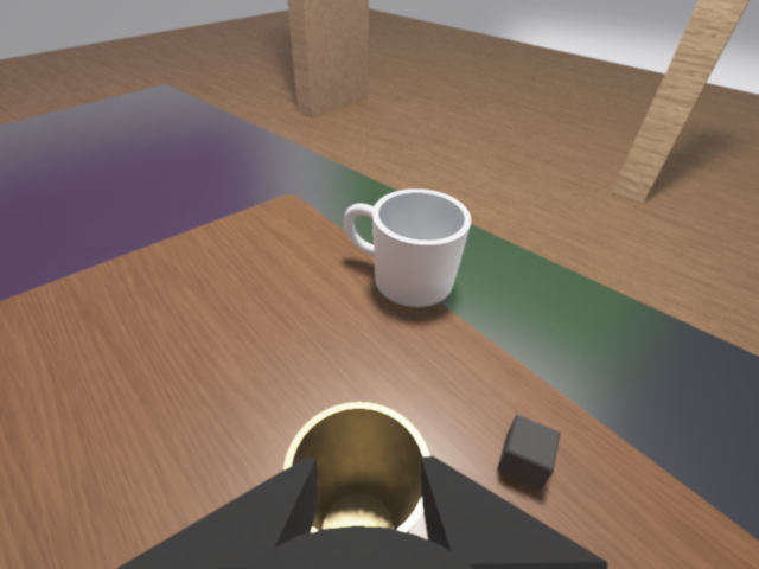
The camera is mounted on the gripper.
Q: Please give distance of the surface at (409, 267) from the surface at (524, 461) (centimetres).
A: 17
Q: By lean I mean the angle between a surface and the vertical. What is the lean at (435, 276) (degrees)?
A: 4
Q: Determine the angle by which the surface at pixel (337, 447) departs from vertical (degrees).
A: 7
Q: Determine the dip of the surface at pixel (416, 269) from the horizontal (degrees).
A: 87
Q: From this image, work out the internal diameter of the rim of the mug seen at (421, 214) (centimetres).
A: 8
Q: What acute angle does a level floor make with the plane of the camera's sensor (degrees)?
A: 47
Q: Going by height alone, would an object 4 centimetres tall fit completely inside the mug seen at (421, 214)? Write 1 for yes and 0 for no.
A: 1
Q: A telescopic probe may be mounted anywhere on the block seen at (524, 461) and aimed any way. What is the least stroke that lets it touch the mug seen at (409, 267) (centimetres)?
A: 14
